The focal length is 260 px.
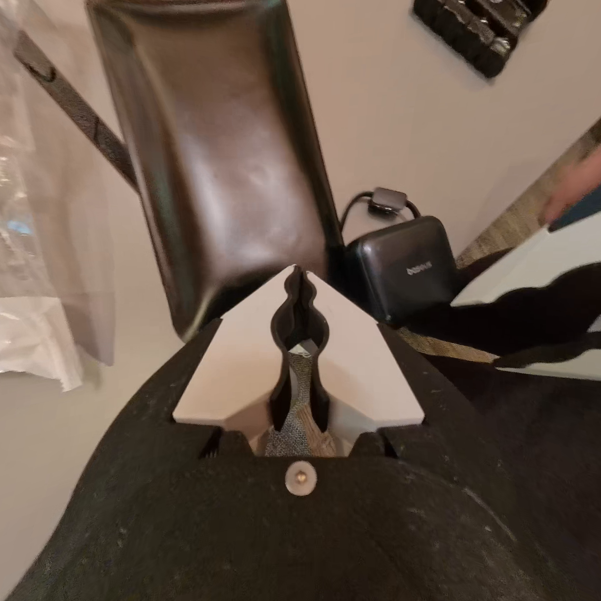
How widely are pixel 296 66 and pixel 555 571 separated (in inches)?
9.07

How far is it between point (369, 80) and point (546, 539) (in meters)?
0.319

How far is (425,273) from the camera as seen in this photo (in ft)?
0.523

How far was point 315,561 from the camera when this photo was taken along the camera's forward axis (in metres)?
0.041

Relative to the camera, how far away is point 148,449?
59 mm

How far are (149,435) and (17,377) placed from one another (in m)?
0.171

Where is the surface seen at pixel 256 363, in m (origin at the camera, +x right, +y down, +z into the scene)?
(-0.013, 0.019, 0.080)

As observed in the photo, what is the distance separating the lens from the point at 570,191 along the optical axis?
0.129m

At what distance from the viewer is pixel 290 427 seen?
0.906 metres

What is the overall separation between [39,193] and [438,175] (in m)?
0.267

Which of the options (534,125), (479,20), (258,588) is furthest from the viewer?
(534,125)

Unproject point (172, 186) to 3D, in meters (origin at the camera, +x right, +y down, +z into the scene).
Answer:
(-0.072, -0.064, 0.150)

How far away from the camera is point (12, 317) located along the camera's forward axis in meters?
0.126

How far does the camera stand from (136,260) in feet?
0.573

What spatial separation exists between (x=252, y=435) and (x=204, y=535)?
0.026 m

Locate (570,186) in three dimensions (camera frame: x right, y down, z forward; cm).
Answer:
(13.6, -5.7, 13.0)

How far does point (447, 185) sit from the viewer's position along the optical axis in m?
0.198

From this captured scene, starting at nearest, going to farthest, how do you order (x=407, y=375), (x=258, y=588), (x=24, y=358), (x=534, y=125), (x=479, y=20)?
(x=258, y=588) → (x=407, y=375) → (x=24, y=358) → (x=479, y=20) → (x=534, y=125)

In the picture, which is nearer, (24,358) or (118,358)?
(24,358)

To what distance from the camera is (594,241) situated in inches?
4.15

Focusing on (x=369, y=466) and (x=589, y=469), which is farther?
(x=589, y=469)

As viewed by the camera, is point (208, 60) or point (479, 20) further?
point (479, 20)

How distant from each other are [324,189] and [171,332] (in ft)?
0.453
